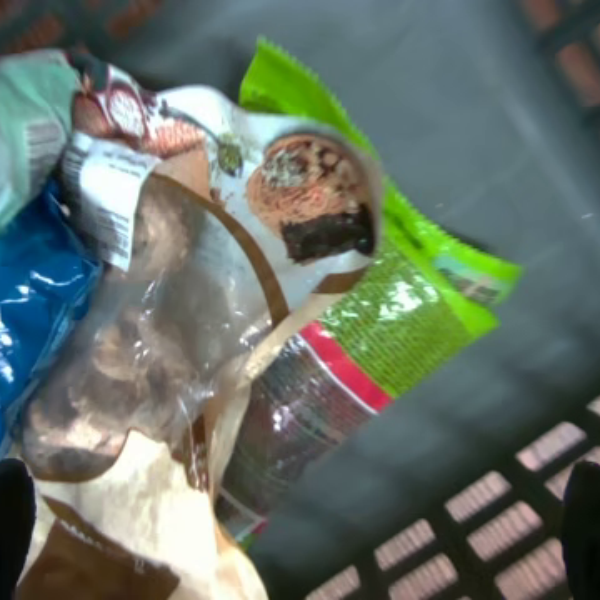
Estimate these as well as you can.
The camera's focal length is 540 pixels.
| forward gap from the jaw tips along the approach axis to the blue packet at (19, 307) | 3.6 in |
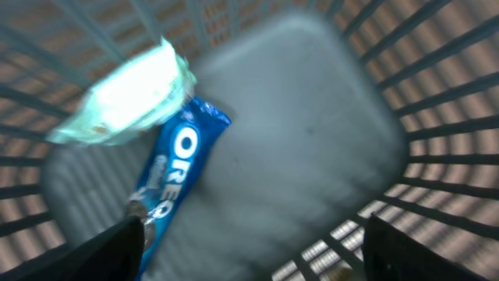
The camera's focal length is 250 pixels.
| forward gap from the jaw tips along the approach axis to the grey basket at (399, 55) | 7.1 in |
